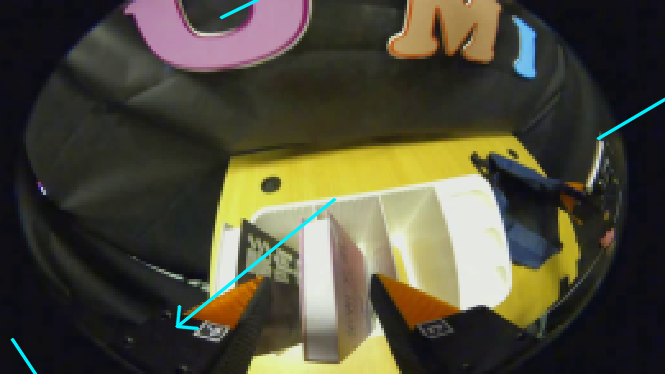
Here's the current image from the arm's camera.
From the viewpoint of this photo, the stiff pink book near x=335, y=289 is 14.9 cm away.
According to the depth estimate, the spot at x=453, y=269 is 21.3 cm from the camera.
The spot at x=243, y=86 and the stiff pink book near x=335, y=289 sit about 36.5 cm from each other.
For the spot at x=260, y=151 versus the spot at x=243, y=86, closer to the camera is the spot at x=243, y=86.
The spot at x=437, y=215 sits 26.2 cm from the camera.
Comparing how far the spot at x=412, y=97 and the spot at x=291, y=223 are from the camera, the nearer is the spot at x=291, y=223.
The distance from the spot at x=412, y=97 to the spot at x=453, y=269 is 38.4 cm.
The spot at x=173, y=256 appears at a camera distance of 46.6 cm.
